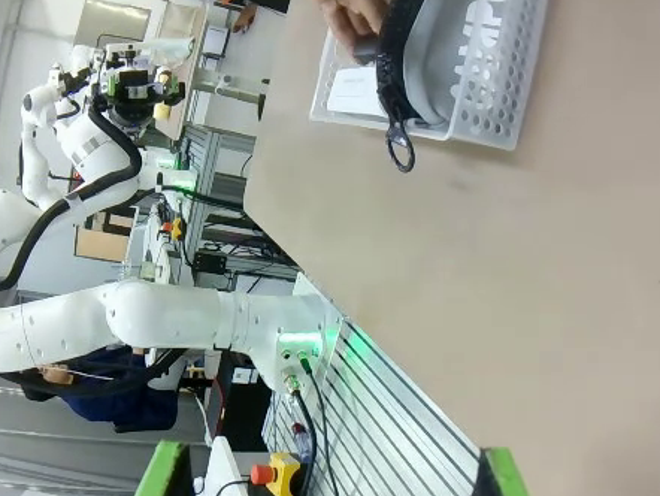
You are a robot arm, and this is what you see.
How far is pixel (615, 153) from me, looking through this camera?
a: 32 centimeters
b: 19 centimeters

a

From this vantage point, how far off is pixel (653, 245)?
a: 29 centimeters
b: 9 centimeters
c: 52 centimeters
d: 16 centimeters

a

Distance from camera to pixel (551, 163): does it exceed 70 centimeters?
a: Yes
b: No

b

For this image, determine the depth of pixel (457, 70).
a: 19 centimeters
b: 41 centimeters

b

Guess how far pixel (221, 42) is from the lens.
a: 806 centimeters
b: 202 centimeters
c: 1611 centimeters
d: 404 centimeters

d

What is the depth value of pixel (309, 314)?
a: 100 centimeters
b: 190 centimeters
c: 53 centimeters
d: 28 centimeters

a

